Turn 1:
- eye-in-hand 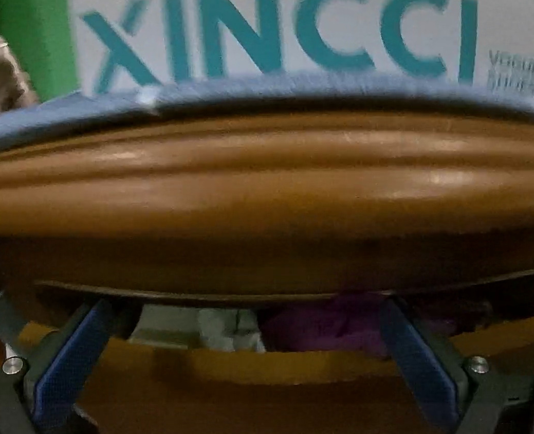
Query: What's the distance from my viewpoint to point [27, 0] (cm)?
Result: 43 centimeters
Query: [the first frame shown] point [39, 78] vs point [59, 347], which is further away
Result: point [39, 78]
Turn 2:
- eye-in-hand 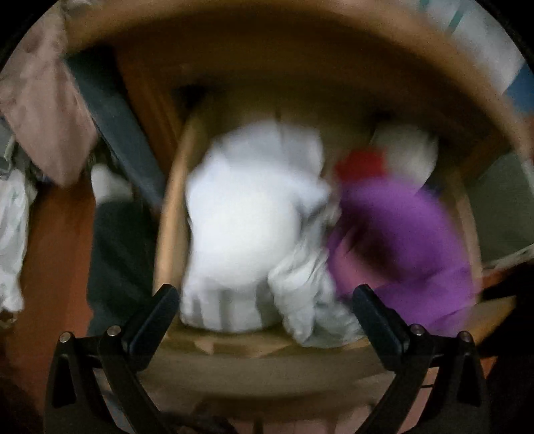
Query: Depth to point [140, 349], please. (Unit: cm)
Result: 6 centimeters
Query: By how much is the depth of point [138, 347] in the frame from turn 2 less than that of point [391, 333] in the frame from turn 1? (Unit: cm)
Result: 4 centimeters
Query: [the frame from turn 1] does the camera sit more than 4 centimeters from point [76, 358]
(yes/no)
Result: yes
